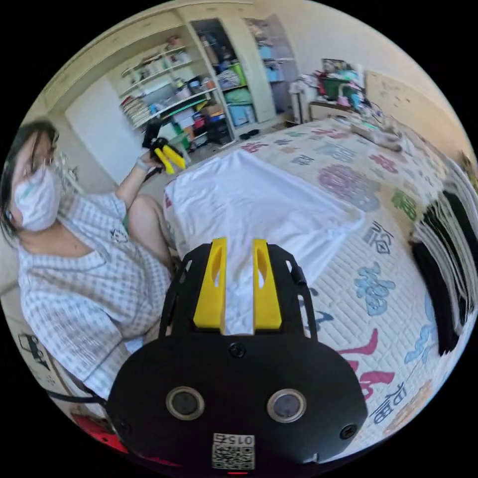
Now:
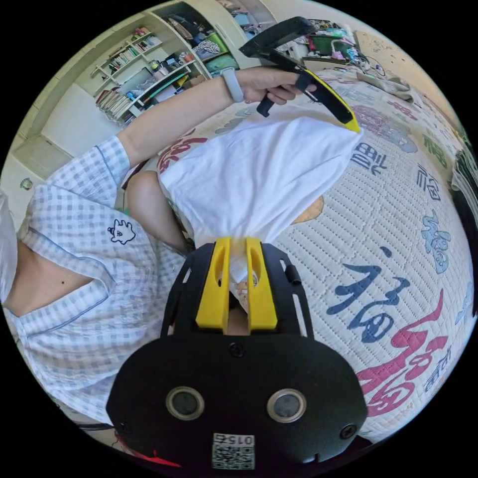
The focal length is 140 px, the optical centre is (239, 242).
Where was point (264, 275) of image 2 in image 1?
moved
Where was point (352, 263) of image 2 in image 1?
hidden
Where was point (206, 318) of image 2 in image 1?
on the gripper
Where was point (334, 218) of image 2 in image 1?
hidden
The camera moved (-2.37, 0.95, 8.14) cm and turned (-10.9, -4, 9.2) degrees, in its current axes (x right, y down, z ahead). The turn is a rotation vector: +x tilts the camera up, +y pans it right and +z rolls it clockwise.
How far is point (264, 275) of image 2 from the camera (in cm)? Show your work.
In image 1: it moved, so can't triangulate
Depth ≈ 8.1 cm
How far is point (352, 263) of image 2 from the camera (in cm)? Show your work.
In image 1: hidden, so can't triangulate
Depth ≈ 10.8 cm
